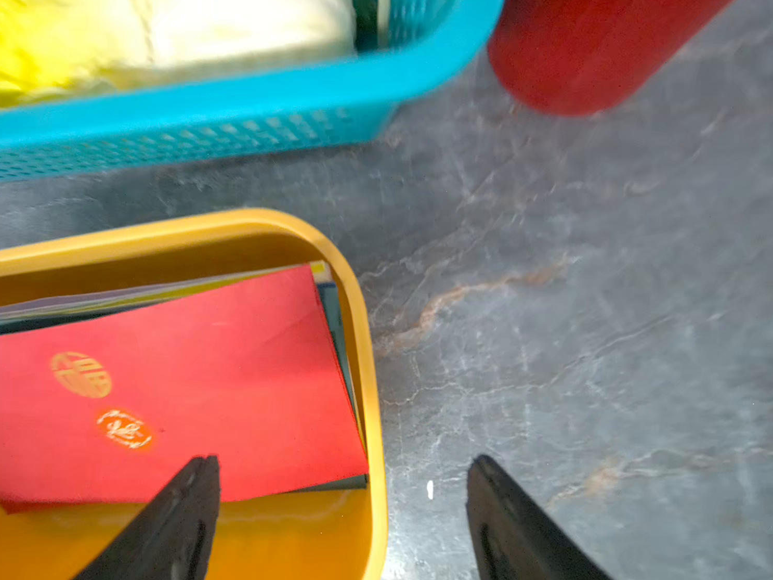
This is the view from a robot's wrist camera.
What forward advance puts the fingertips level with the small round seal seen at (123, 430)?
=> about 5.4 cm
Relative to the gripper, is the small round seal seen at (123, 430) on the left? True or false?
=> true
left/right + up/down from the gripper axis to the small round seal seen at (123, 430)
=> left: 10.4 cm and down: 4.8 cm
